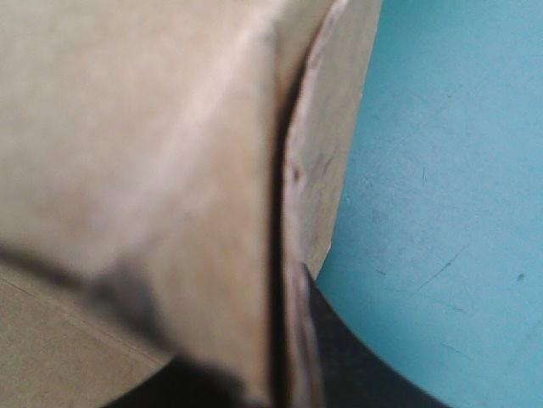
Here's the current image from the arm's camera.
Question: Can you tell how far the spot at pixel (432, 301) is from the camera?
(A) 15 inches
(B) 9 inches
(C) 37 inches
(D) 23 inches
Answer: B

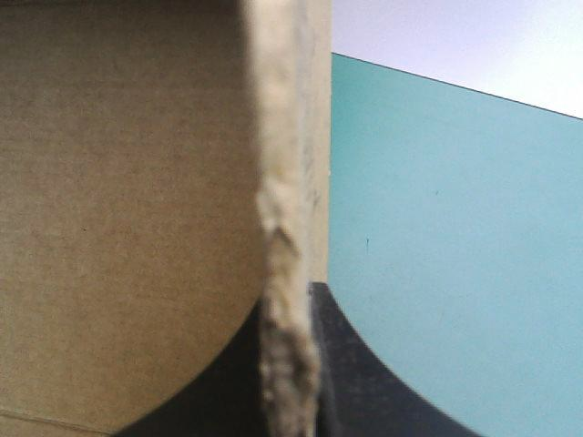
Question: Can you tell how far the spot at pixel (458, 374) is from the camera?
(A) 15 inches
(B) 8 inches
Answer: A

